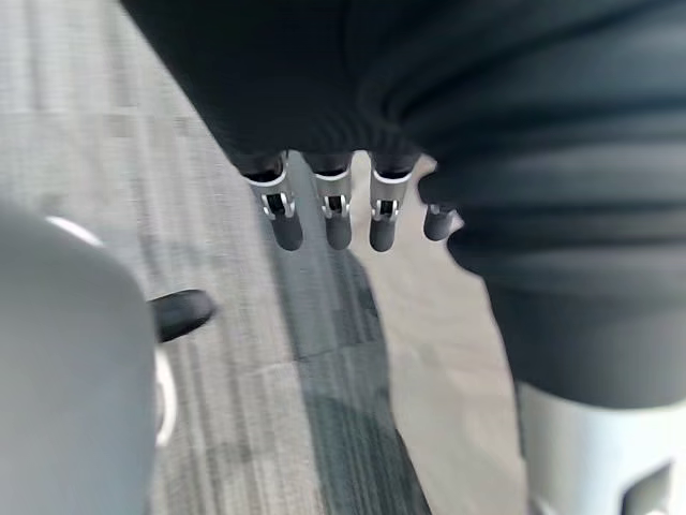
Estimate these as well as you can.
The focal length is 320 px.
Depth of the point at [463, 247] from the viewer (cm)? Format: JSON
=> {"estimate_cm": 6.7}
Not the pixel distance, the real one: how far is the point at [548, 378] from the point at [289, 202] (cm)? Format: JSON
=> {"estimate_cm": 12.0}
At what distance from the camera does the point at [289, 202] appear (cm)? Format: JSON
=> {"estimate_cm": 14.9}
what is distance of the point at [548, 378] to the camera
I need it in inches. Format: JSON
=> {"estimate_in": 2.6}
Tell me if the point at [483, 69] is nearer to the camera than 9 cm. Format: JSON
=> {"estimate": true}
